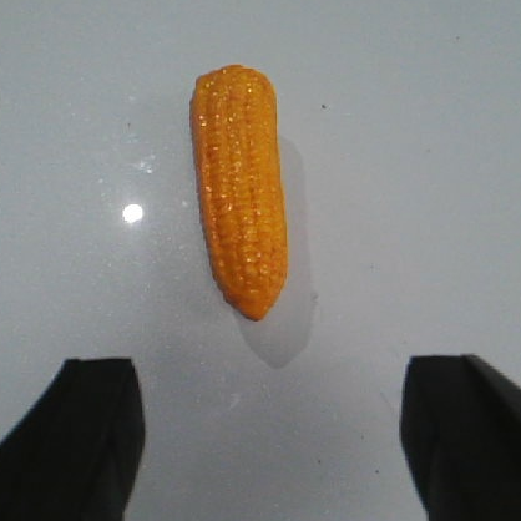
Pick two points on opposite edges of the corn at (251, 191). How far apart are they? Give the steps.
Real size ≈ 3.9 cm
Endpoints: (199, 196), (281, 189)
Size in pixels = sqrt((281 - 199)^2 + (196 - 189)^2) = 82 px
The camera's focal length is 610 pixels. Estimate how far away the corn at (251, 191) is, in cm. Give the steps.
Depth = focal length * real size / size in pixels = 610 * 3.9 / 82 = 29.0 cm
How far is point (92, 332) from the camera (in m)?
0.299
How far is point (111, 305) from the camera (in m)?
0.305
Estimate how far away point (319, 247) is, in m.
0.311
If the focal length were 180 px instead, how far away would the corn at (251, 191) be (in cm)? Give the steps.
Depth = focal length * real size / size in pixels = 180 * 3.9 / 82 = 8.6 cm
